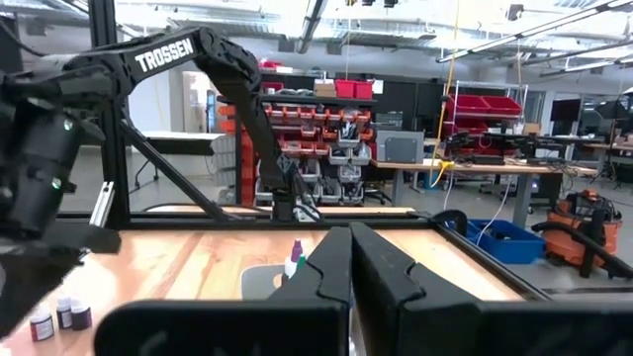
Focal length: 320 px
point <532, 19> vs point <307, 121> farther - Point <532, 19>
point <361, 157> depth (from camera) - 2.30 m
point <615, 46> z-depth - 4.43 m
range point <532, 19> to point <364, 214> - 5.11 m
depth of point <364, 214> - 0.83 m
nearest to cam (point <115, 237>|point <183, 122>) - Point <115, 237>
